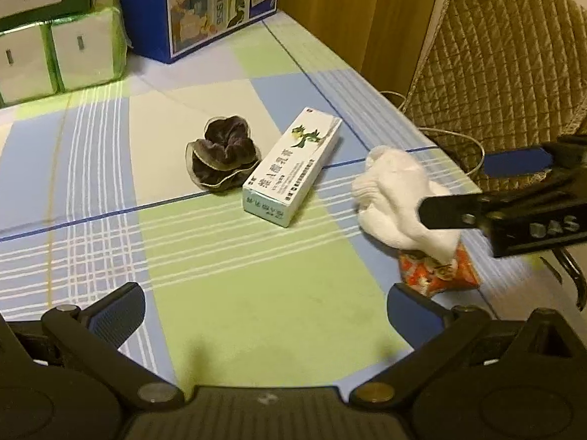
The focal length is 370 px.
Prompt: For a two-finger grasp, how wide is the dark scrunchie? No need to be exact. Reply in plain English.
Response: The width across the dark scrunchie works out to 6 centimeters.

Prompt: Which is at a greater distance from the camera, the checked tablecloth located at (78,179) or the white sock? Reply in plain English.
Response: Of the checked tablecloth and the white sock, the camera is farther from the checked tablecloth.

Prompt: Give an estimate of the distance between the dark scrunchie located at (222,154) and the ointment box located at (293,167). No need to be exact. Reply in plain English.
Response: From the dark scrunchie to the ointment box it is 6 centimeters.

Prompt: How far from the camera would you say the ointment box is? No need to be exact. Reply in plain English.
Response: The z-distance from the camera to the ointment box is 29 centimeters.

Prompt: Range to the red patterned packet? No need to be exact. Reply in plain English.
Response: Relative to the camera, the red patterned packet sits at a depth of 24 centimeters.

